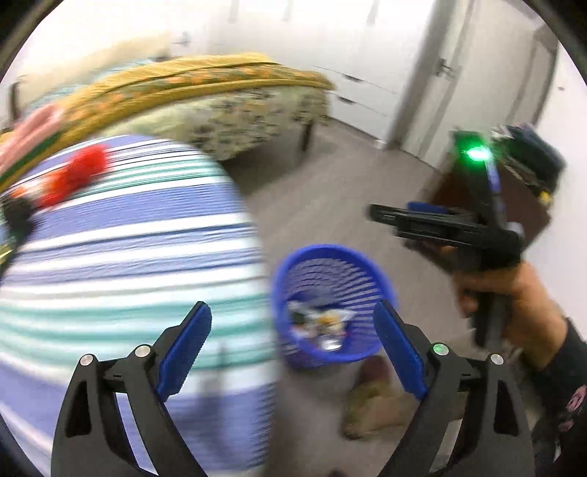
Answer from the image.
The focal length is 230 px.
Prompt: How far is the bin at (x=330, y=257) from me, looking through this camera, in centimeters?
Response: approx. 51.0 cm

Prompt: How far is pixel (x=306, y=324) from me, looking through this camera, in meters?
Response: approx. 0.547 m

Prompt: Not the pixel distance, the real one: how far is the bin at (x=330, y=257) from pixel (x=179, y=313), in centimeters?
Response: approx. 40.9 cm

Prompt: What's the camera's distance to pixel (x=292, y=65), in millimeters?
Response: approx. 1565 mm

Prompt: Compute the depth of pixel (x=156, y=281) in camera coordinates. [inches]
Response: approx. 5.8 in

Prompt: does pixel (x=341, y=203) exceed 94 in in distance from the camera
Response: no

